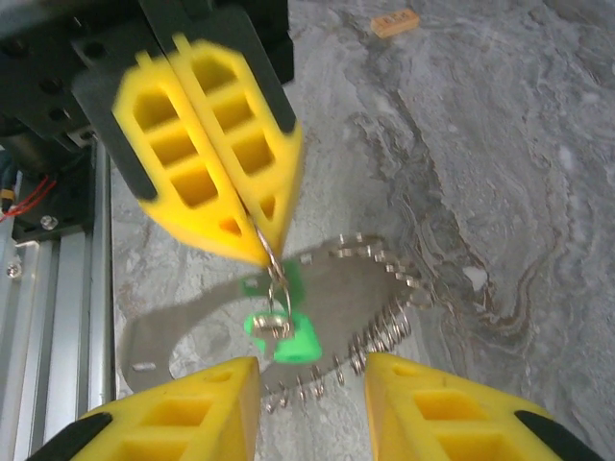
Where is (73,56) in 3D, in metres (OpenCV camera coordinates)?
(-0.069, -0.051, 0.108)

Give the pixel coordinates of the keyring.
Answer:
(388, 325)

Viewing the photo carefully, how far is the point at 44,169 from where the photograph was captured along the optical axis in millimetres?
367

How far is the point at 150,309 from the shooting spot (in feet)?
1.00

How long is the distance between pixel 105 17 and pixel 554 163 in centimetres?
40.5

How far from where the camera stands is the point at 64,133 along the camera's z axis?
136 millimetres

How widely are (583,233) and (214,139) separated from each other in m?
0.35

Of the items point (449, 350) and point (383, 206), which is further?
point (383, 206)

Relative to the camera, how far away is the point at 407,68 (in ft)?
1.54

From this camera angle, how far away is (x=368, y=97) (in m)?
0.44

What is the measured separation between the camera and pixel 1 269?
33.2 centimetres

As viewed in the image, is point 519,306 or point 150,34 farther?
point 519,306

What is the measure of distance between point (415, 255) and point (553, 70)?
33.1 centimetres

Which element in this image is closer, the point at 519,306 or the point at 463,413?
the point at 463,413

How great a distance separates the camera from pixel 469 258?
31.8cm

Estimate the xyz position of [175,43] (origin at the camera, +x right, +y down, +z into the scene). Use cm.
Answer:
(-3.6, -5.1, 10.2)

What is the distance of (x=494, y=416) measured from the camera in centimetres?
6.2

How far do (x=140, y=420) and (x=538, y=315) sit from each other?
307 millimetres

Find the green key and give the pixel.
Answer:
(284, 334)
